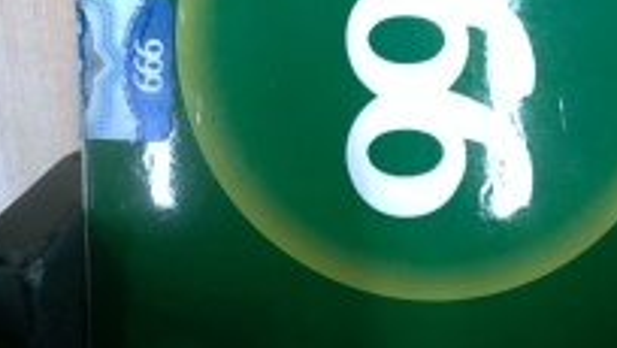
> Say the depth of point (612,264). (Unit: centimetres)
Depth: 7.7 centimetres.
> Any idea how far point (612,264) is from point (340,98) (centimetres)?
They're about 3.8 centimetres apart.
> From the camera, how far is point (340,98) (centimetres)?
Around 7.5 centimetres.
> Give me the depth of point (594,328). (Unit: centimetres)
7.9 centimetres from the camera.
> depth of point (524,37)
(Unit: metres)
0.074 metres or so.
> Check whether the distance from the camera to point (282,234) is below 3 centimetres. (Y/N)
N
